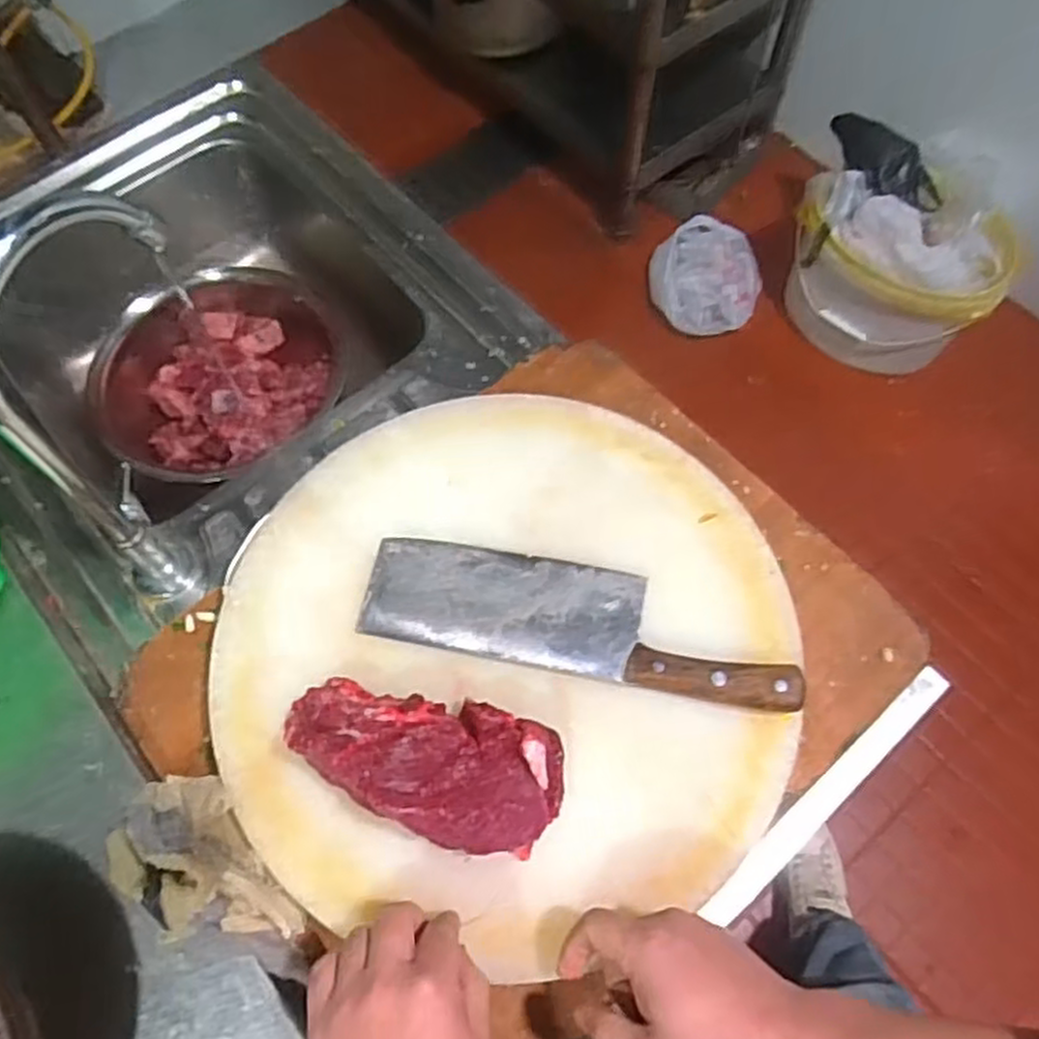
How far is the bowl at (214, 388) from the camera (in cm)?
83.7
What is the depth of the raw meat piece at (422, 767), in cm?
50.1
